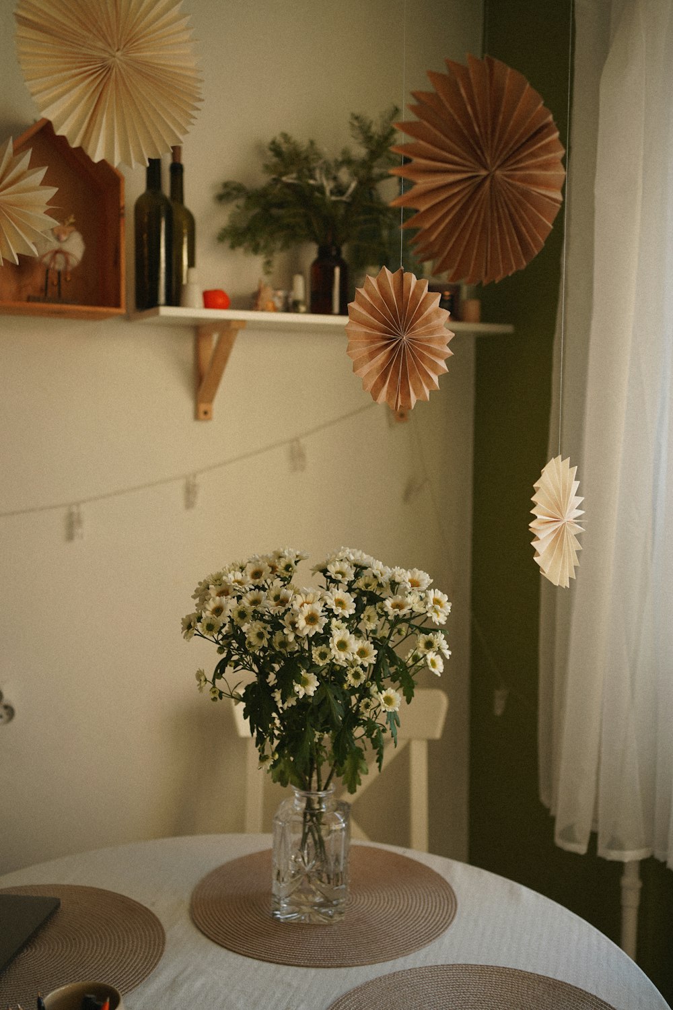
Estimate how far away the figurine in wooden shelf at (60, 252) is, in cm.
215.8
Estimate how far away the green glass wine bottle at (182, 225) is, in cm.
227.3
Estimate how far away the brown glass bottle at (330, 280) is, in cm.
243.8
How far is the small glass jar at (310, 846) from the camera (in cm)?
154.9
